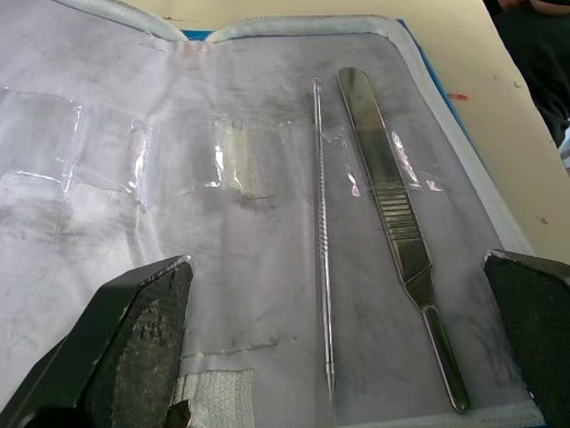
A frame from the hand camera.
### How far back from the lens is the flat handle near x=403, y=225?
approximately 11.3 cm

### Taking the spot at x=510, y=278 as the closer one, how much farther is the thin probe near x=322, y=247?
approximately 2.3 cm

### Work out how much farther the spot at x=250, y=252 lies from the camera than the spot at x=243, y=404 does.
approximately 2.3 cm

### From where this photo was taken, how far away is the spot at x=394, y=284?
approximately 10.2 cm

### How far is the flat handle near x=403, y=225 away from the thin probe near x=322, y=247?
approximately 2.3 cm

